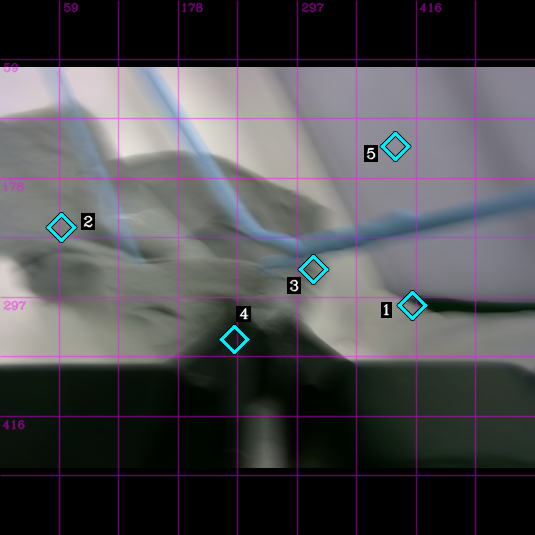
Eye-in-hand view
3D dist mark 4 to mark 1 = 599mm.
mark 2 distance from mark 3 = 361mm.
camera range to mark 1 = 621mm.
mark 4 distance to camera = 99mm.
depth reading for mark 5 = 528mm.
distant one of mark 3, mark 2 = Mark 3.
